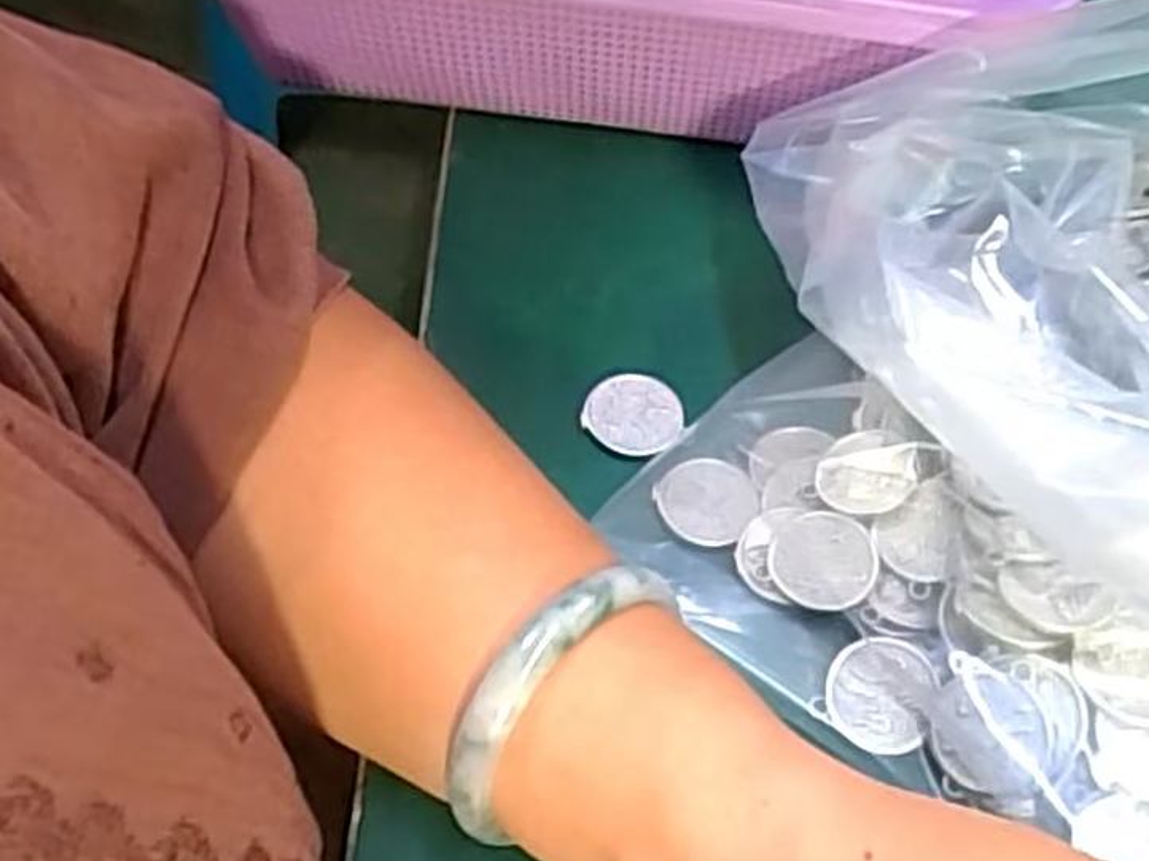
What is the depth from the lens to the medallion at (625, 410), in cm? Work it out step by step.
Edges: (578, 416), (685, 416)
Actual size across the view ≈ 3.2 cm
Size in the image = 685 − 578 = 107 px
Focal length ≈ 1140 px
Distance = focal length × actual size ÷ size in the image = 1140 × 3.2 ÷ 107 = 34.1 cm
